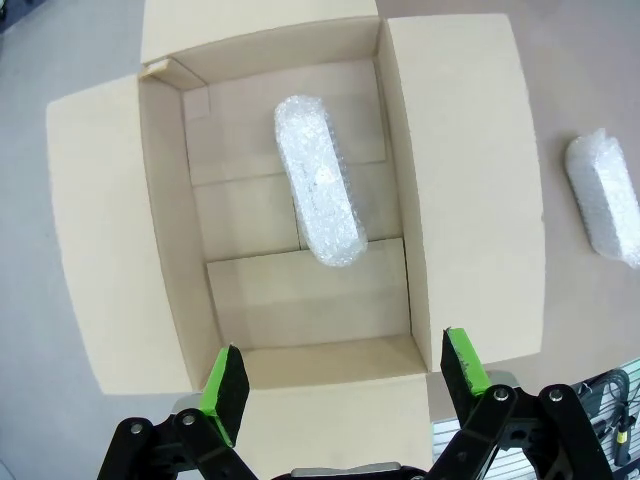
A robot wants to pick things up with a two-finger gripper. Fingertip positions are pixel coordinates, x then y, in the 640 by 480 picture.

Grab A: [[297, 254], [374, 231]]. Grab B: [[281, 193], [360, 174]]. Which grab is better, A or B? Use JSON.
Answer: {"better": "B", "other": "off_balance"}

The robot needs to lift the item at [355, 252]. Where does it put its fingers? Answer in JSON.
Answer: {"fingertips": [[284, 192], [355, 170]]}

